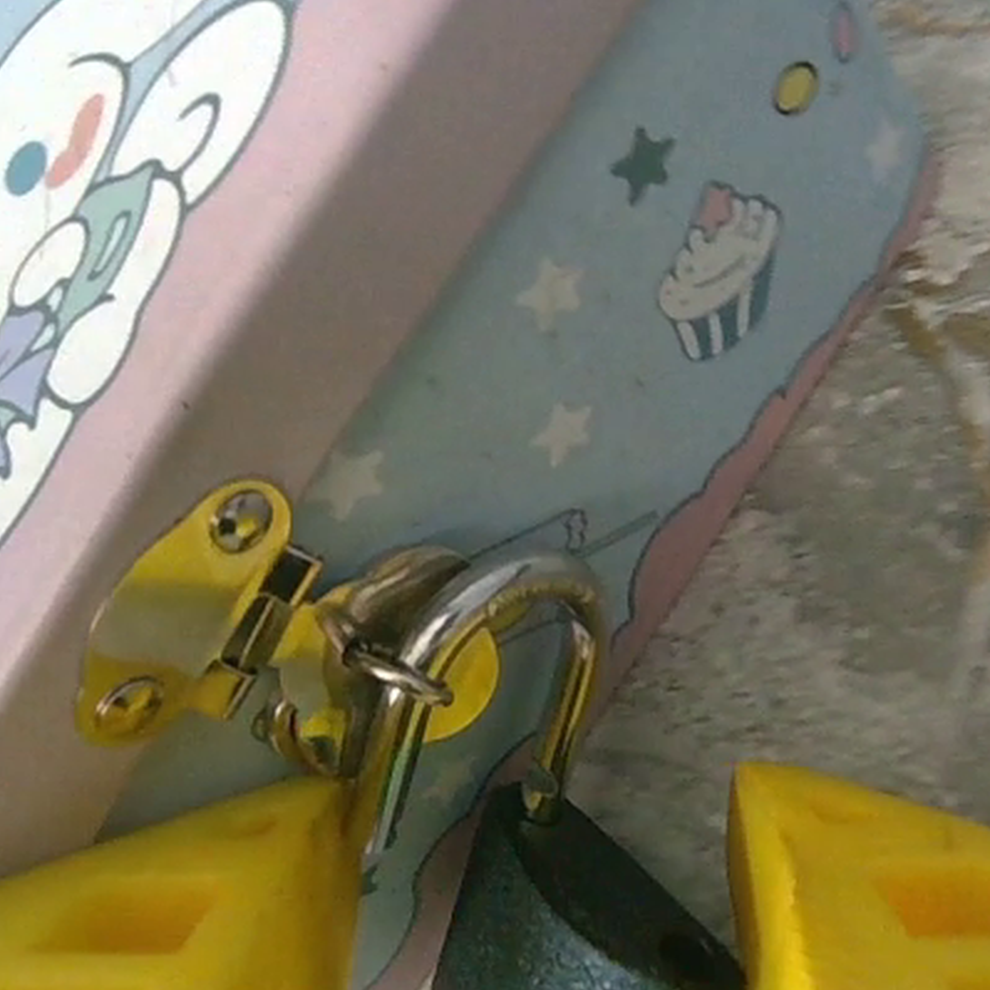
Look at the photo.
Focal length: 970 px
Want the yellow hasp at (197, 599) closer to the image centre? Push it from which side, left or right?
=> left
If only the right half of the picture were blacked out, would the pastel tin at (160, 227) be mostly blacked out too?
=> no
In a per-half count of items, which half's total, right or left, does the pastel tin at (160, 227) not add to?
=> right
